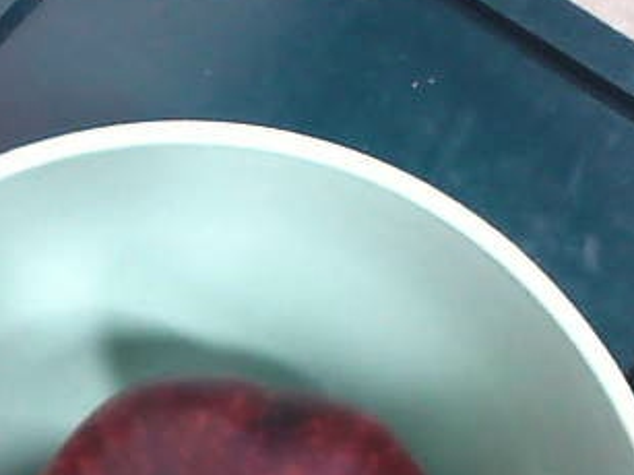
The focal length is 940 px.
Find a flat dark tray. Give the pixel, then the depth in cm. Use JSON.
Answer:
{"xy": [577, 155], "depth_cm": 19.9}

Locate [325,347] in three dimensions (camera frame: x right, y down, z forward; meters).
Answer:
(0.001, 0.019, 0.156)

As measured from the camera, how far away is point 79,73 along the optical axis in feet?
0.628

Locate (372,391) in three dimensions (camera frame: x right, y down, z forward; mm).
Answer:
(9, 26, 155)

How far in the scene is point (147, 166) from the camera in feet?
0.433

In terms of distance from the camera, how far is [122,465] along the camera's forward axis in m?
0.115

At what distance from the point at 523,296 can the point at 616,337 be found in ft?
0.224

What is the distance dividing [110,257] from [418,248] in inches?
1.92

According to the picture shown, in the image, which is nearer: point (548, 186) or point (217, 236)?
point (217, 236)

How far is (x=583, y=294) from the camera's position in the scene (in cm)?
18.8

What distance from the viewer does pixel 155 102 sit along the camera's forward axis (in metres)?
0.191

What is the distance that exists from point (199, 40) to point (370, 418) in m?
0.100

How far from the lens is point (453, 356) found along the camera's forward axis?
0.141 meters

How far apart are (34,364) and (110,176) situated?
0.130ft

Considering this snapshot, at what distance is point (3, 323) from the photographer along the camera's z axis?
0.473ft

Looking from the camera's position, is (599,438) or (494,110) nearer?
(599,438)

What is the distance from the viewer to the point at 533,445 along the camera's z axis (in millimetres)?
134

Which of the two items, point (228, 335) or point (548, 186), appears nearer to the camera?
point (228, 335)
